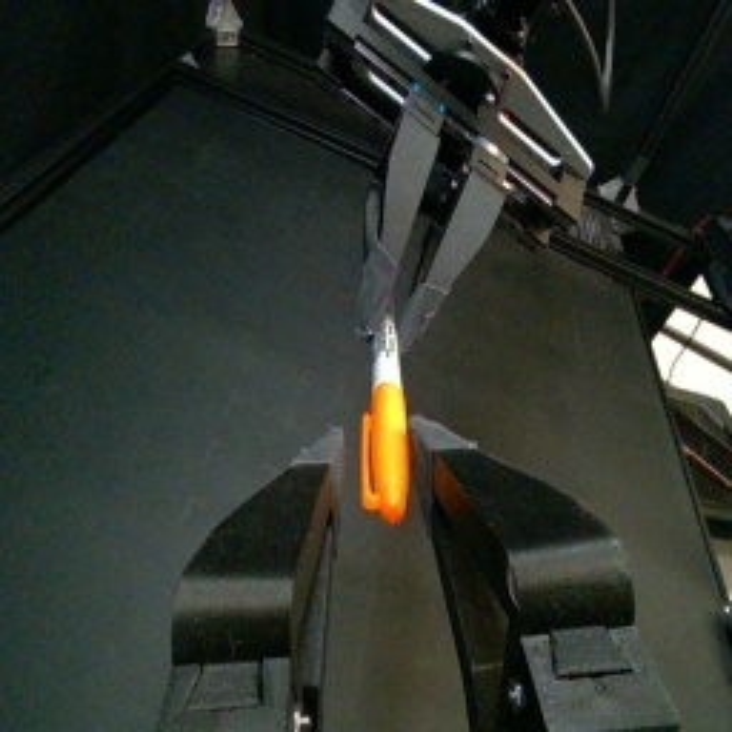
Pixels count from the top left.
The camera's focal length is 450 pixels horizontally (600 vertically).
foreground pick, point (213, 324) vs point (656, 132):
Point (213, 324)
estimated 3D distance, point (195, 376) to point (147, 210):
19.1 centimeters
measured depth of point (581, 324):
58.9 centimeters
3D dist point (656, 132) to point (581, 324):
35.7 centimeters
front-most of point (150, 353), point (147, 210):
Point (150, 353)
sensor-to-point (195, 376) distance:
39.5 centimeters
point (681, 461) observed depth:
50.0 centimeters
